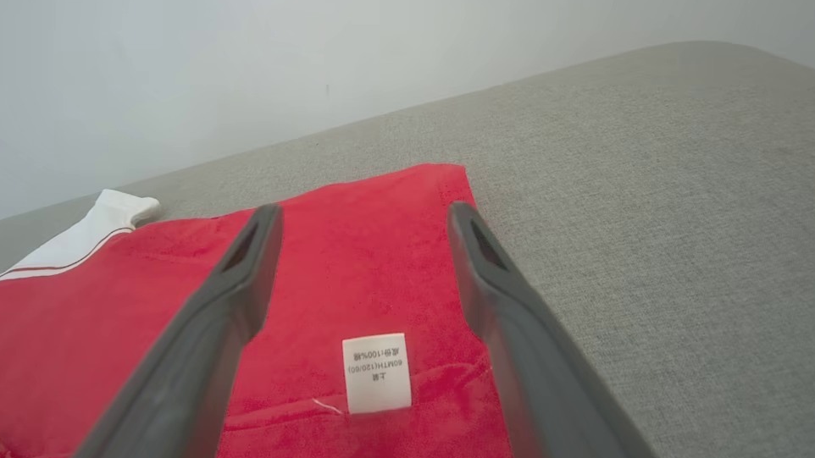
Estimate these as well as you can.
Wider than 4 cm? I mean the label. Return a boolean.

false

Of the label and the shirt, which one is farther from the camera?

the shirt

